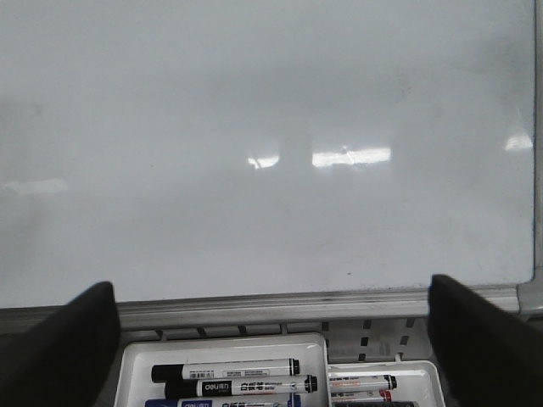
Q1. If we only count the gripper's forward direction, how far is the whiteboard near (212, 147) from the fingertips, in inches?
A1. 6.4 inches.

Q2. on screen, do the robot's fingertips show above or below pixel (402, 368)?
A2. Above.

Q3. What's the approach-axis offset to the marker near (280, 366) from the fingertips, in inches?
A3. 8.6 inches.

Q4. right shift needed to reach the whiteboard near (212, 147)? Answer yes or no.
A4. No.

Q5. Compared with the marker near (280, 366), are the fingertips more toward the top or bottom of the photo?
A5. Top.

